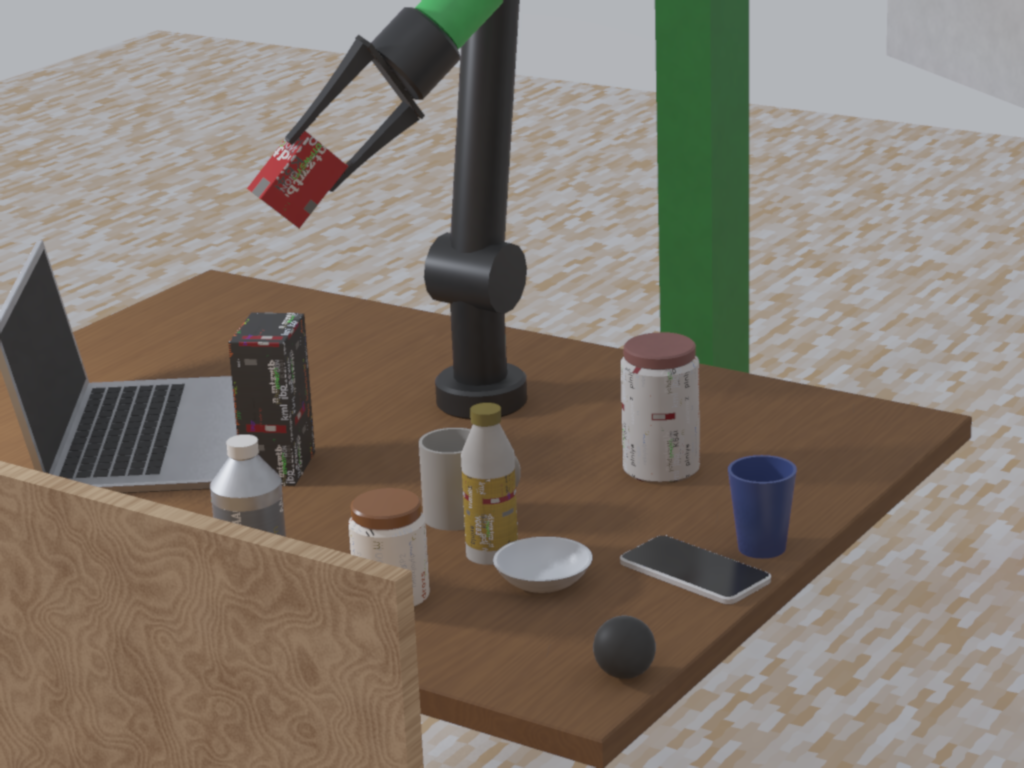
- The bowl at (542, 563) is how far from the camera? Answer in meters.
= 2.27
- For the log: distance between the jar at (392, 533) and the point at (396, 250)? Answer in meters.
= 3.82
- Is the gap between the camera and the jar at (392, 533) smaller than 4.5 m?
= yes
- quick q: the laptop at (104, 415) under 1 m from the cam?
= no
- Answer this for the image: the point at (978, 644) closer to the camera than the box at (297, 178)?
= no
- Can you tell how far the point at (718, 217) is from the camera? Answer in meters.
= 4.19
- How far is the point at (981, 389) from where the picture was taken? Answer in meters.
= 4.92
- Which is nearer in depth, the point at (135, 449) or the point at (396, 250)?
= point at (135, 449)
